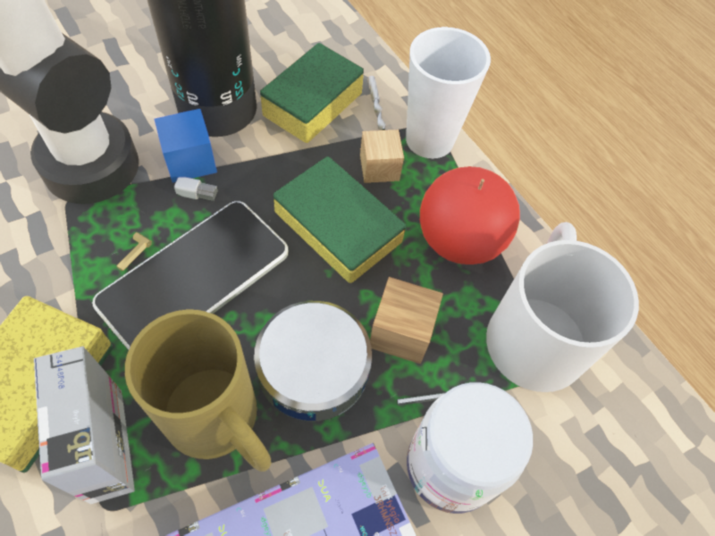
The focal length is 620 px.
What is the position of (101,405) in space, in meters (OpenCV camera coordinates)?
(-0.162, 0.087, 0.390)

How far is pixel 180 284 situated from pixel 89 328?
0.08 meters

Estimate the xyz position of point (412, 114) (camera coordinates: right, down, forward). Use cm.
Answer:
(4.9, -13.6, 54.6)

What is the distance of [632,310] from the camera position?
1.357ft

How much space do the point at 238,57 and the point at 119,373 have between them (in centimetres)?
27.5

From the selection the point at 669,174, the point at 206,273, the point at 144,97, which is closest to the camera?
the point at 206,273

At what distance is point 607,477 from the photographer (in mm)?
448

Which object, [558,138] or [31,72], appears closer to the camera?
[31,72]

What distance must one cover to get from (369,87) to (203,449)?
0.38m

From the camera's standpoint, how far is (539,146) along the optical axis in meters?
1.50

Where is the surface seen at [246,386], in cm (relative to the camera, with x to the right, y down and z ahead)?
(-7.0, 7.5, 38.9)

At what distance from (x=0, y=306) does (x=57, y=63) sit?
19.8 cm

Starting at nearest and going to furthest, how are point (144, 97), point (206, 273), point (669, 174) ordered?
point (206, 273)
point (144, 97)
point (669, 174)

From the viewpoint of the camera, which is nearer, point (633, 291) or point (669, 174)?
point (633, 291)

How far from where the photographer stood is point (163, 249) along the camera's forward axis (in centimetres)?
50.8

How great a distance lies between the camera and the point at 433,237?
49.1cm

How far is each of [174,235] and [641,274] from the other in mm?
1115

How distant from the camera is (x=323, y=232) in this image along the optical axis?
1.651ft

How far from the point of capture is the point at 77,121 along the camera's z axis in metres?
0.46

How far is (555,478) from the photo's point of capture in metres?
0.45

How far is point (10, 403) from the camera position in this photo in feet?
1.36

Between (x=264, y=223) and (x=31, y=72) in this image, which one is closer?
(x=31, y=72)

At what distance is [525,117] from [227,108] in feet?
3.75
